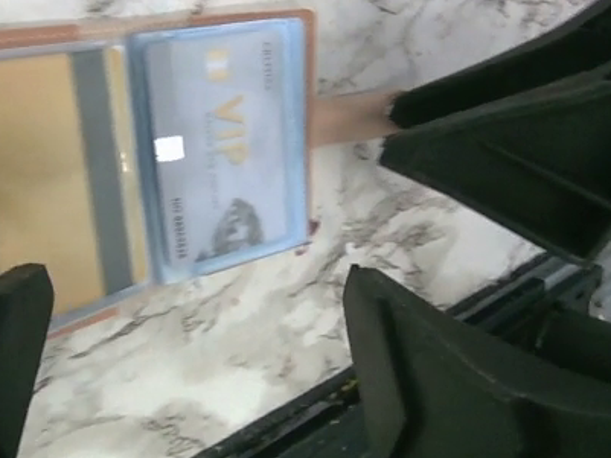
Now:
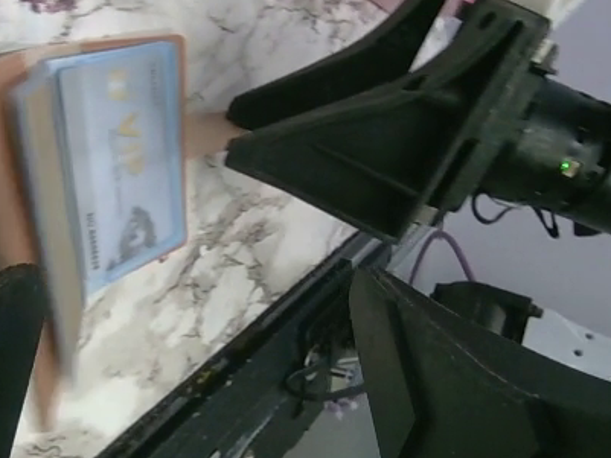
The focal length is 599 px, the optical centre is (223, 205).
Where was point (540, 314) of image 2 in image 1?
out of view
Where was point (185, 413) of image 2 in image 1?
[323, 418]
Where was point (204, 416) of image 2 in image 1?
[344, 425]
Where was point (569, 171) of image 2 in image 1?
out of view
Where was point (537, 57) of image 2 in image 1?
out of view
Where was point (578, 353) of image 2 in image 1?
out of view
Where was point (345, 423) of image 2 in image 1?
out of view
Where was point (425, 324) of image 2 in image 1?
on the gripper
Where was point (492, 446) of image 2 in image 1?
on the gripper
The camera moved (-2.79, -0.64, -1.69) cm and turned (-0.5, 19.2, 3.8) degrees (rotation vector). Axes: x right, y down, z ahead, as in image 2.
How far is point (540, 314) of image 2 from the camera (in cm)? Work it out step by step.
Same point in image 1: out of view, so can't triangulate
Depth ≈ 45.7 cm
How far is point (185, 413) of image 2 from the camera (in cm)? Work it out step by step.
Same point in image 1: (323, 418)
Lens distortion: small
Without the rotation = (323, 418) rotated by (0.5, -19.2, -3.8) degrees = (134, 411)
Parallax in x = 134 − 185 = -51 px
Pixels from centre = 134 − 223 = -89 px
Depth = (focal length × move right − pixels from centre × move ahead) ÷ parallax = (599 × (-2.79) − (-89) × (-1.69)) ÷ (-51) = (-1671.21 − 150.41) ÷ (-51) = -1821.62 ÷ (-51) = 35.7 cm
